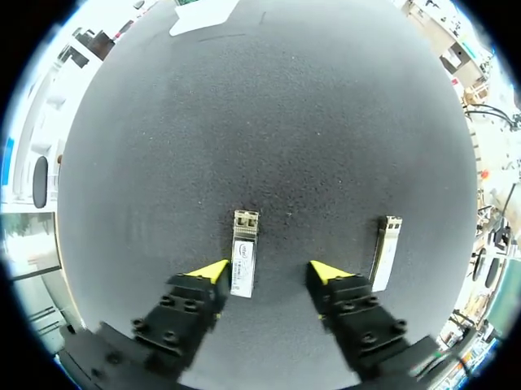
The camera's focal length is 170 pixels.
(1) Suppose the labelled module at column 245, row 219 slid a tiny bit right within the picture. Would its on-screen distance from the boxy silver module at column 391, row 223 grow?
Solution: no
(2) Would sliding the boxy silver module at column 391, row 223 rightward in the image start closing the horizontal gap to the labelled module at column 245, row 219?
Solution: no
